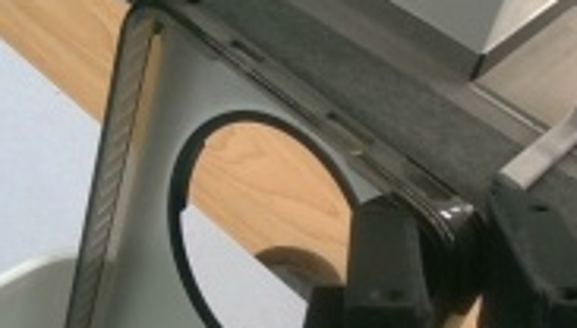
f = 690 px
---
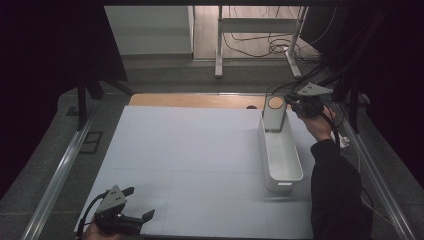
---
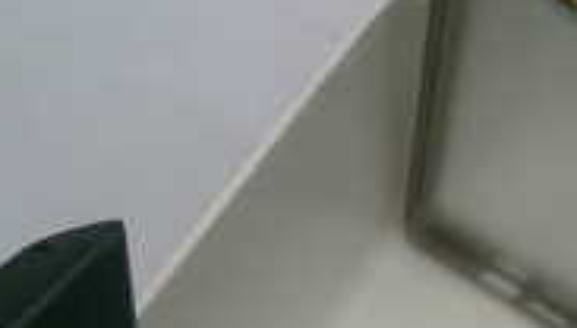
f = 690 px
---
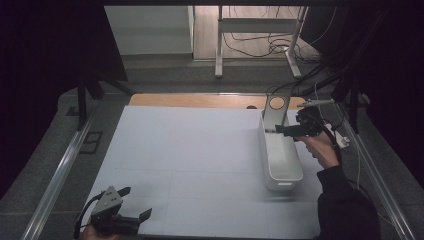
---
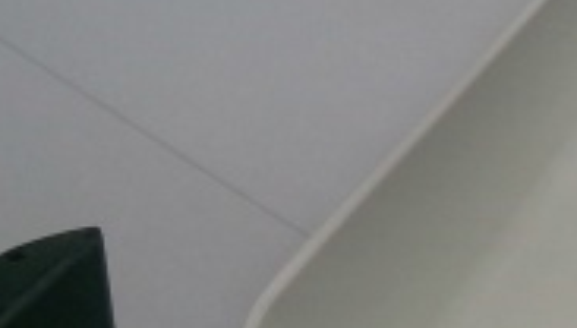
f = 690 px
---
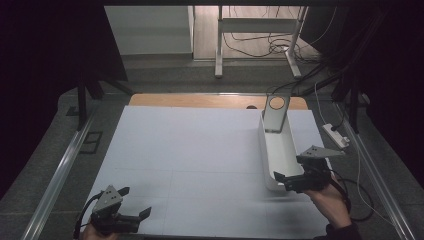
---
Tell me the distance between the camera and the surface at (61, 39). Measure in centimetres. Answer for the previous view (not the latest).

around 34.6 centimetres

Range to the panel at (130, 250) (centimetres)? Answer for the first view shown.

around 15.7 centimetres

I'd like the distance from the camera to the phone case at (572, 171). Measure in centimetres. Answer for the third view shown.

around 18.2 centimetres

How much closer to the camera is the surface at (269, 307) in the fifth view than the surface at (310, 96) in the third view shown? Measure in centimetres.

4.1 centimetres

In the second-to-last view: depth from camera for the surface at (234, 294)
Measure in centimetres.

around 24.3 centimetres

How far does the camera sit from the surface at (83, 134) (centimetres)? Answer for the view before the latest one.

around 30.5 centimetres

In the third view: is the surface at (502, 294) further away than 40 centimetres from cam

no

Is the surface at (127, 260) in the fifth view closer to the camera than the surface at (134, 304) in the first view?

no

